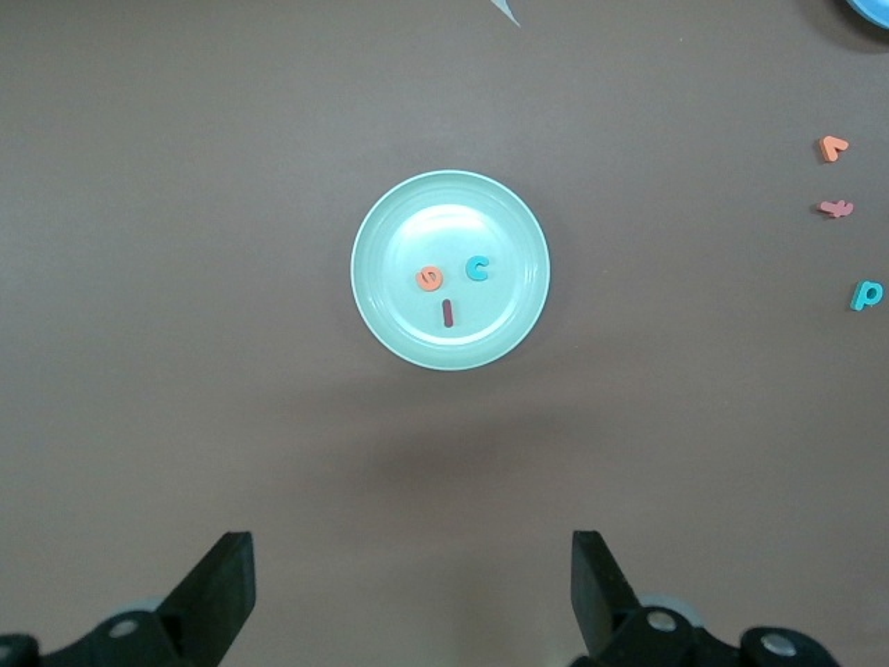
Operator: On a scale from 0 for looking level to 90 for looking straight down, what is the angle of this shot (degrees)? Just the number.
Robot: 82
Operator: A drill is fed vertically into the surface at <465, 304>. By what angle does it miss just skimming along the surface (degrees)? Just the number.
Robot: 87
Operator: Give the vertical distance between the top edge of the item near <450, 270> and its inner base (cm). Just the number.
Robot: 1.9
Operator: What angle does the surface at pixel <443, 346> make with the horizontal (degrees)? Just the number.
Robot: 23
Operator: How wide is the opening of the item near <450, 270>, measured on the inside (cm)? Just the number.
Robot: 18.6
